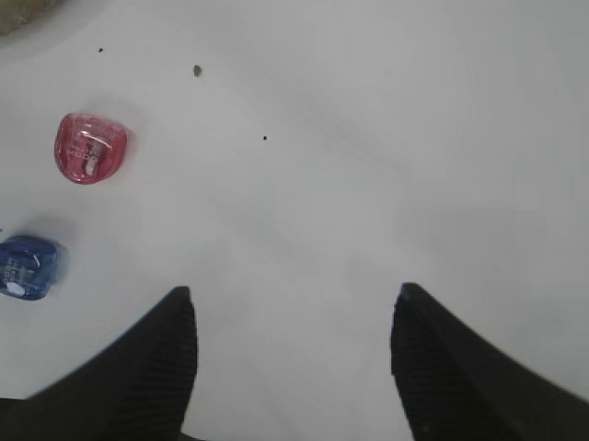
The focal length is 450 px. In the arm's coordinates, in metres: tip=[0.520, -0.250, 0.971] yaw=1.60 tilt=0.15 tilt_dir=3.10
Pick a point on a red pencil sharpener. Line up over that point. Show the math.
Red pencil sharpener: pixel (90, 141)
Spot straight below the gripper: (284, 167)
Gap right in the image ~ -0.114 m
Gap up in the image ~ 0.019 m
Image right, in the arm's axes = (cos(yaw), sin(yaw)) = (cos(1.60), sin(1.60)) = (-0.029, 1.000)
Image up, in the arm's axes = (-sin(yaw), cos(yaw)) = (-1.000, -0.029)
Move = gap right * image right + gap up * image up = -0.114 * (-0.029, 1.000) + 0.019 * (-1.000, -0.029) = (-0.016, -0.115) m
Target = tip + move = (0.520, -0.250) + (-0.016, -0.115) = (0.504, -0.365) m
Length of the move = sqrt((-0.016)**2 + (-0.115)**2) = 0.116 m
Already lined up (within 0.02 m)? 0.116 >= 0.02, so no
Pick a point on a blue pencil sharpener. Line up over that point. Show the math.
Blue pencil sharpener: pixel (28, 256)
Spot straight below the gripper: (284, 167)
Gap right in the image ~ -0.159 m
Gap up in the image ~ -0.051 m
Image right, in the arm's axes = (cos(yaw), sin(yaw)) = (cos(1.60), sin(1.60)) = (-0.029, 1.000)
Image up, in the arm's axes = (-sin(yaw), cos(yaw)) = (-1.000, -0.029)
Move = gap right * image right + gap up * image up = -0.159 * (-0.029, 1.000) + (-0.051) * (-1.000, -0.029) = (0.056, -0.158) m
Target = tip + move = (0.520, -0.250) + (0.056, -0.158) = (0.576, -0.408) m
Length of the move = sqrt(0.056**2 + (-0.158)**2) = 0.168 m
Already lined up (within 0.02 m)? 0.168 >= 0.02, so no
